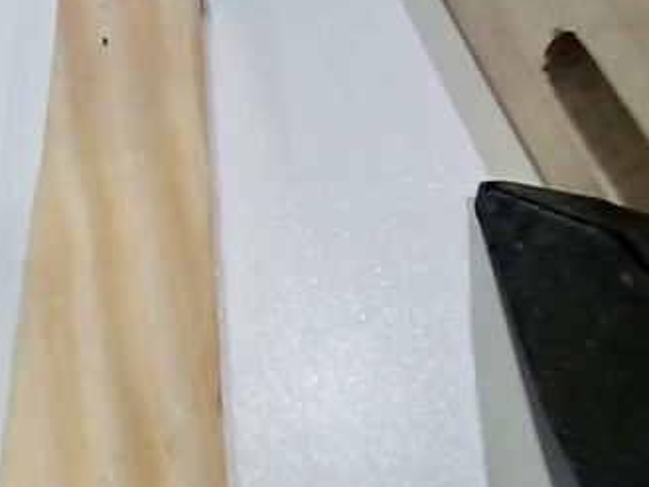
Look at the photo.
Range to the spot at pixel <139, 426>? 3.0 in
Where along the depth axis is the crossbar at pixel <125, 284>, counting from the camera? 3.2 in
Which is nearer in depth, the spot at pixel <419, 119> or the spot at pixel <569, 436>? the spot at pixel <569, 436>
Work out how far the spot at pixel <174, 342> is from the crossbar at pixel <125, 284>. 0.4 in
